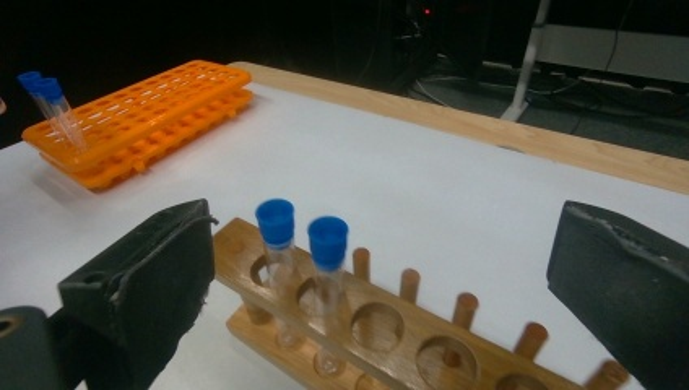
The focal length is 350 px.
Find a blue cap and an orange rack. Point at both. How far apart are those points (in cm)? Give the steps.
Blue cap: at (329, 229), depth ≈ 14.3 cm
Orange rack: at (142, 121), depth ≈ 39.7 cm
Offset across the image ≈ 24.2 cm
Depth offset = 39.7 − 14.3 = 25.4 cm
Straight-line distance = √(offset across the image² + depth offset²) = √(24.2² + 25.4²) = 35.1 cm
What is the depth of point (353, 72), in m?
1.616
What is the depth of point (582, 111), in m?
1.619
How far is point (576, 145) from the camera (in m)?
0.413
